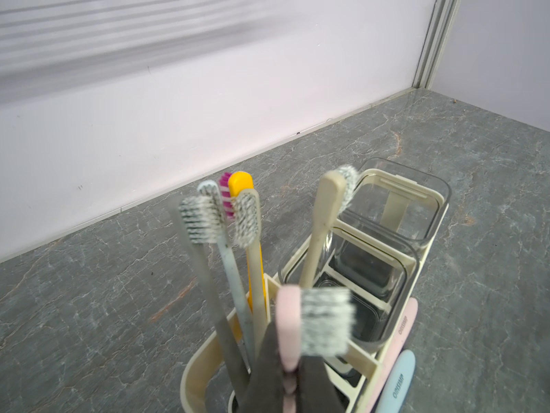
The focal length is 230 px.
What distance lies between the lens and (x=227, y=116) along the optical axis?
0.416m

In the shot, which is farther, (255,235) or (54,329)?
(54,329)

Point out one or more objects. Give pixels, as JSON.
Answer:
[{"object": "pink toothbrush", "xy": [287, 322]}]

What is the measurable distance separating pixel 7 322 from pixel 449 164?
628 millimetres

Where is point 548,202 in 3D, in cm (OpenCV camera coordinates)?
(37.7, -0.6, 30.4)

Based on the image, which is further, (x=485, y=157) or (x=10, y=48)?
(x=485, y=157)

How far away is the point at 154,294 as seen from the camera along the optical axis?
0.277m

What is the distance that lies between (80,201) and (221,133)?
24.5 centimetres

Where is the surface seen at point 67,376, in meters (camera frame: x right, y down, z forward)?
(-0.198, 0.152, 0.231)

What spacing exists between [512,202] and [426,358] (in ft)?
0.838

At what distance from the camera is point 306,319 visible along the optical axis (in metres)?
0.065

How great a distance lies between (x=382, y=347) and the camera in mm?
126

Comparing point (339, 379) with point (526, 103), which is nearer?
point (339, 379)

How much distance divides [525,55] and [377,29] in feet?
0.935

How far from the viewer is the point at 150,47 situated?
12.53 inches

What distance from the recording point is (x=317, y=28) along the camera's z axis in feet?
1.347

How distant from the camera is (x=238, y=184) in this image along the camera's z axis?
0.355 feet

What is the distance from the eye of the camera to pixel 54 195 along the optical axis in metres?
0.353
